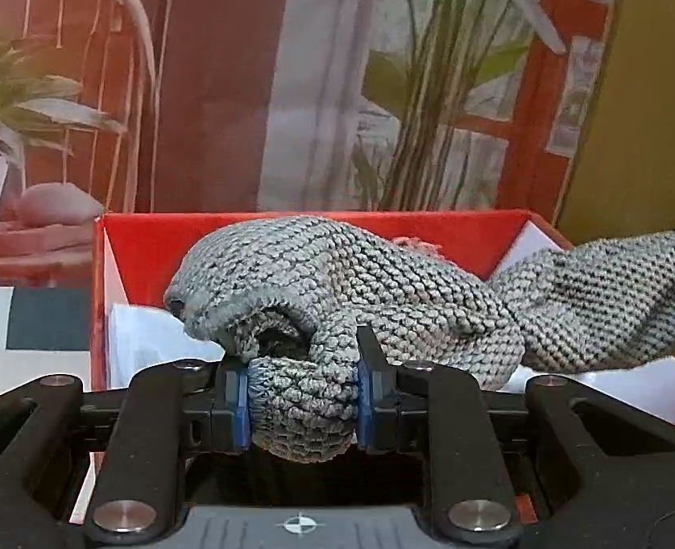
If I'm looking through this camera, how far away is the surface at x=471, y=1? Use a full sentence. -> The distance from the camera to the surface at x=471, y=1 is 566 mm.
If I'm looking through this camera, how far away is the surface at x=673, y=63? Use a full sentence. -> The distance from the camera to the surface at x=673, y=63 is 625 mm.
If I'm looking through this camera, how far away is the open red box located at x=151, y=239? Use a full sentence. -> The distance from the camera to the open red box located at x=151, y=239 is 346 mm.
If I'm looking through this camera, how far away is the grey knitted cloth located at x=393, y=296? Use a full sentence. -> The distance from the camera to the grey knitted cloth located at x=393, y=296 is 154 mm.
If I'm looking through this camera, how far away is the surface at x=543, y=212? Use a full sentence. -> The distance from the camera to the surface at x=543, y=212 is 752 mm.
